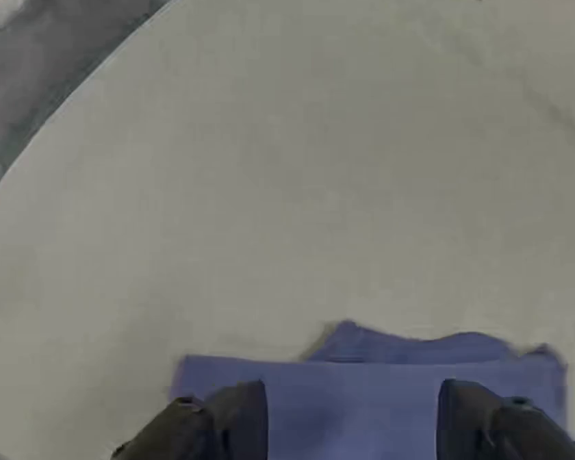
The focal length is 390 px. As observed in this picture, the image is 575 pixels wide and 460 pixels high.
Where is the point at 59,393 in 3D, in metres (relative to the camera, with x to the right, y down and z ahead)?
(-0.170, 0.119, 0.243)

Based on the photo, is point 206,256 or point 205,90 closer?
point 206,256

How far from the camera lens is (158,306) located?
0.269m

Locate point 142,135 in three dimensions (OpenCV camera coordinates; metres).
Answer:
(-0.136, -0.085, 0.343)

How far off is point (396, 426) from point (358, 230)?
0.141 m

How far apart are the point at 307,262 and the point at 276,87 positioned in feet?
0.598

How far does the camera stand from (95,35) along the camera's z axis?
5.072 ft

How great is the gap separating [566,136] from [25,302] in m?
0.519

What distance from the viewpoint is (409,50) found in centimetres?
38.0

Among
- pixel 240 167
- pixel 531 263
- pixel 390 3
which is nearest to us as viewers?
pixel 531 263

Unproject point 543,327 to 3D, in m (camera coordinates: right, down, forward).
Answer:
(0.183, 0.074, 0.237)

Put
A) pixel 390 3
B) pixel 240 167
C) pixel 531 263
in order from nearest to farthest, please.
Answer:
1. pixel 531 263
2. pixel 240 167
3. pixel 390 3

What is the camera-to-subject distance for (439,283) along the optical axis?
0.262 metres

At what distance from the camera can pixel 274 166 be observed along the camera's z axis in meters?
0.317

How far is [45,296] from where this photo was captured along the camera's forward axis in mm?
277

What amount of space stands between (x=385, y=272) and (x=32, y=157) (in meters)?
0.355

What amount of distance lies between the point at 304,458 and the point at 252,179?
0.685ft

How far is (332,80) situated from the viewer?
0.361m

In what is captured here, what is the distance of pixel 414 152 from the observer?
0.314 metres

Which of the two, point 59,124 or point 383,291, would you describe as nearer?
point 383,291

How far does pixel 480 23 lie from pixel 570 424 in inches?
18.08

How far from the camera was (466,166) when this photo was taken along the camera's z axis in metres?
0.305

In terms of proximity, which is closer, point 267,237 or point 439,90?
point 267,237
